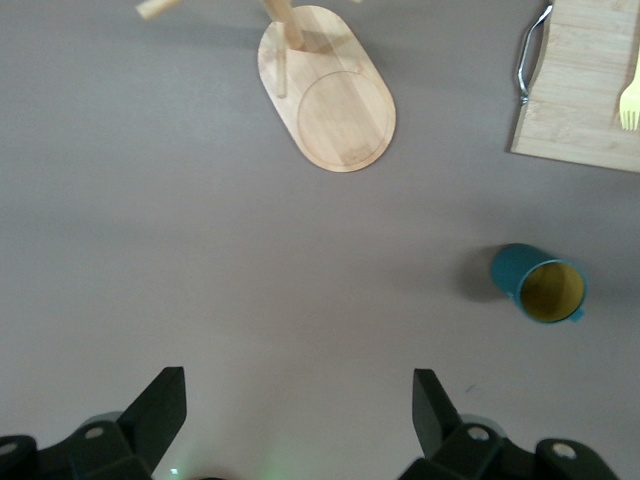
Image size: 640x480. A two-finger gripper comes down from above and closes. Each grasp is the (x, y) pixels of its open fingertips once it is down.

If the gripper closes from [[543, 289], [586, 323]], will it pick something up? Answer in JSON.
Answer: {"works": true}

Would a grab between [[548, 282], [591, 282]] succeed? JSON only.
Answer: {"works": true}

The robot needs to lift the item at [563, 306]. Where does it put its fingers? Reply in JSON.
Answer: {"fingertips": [[520, 313], [566, 258]]}

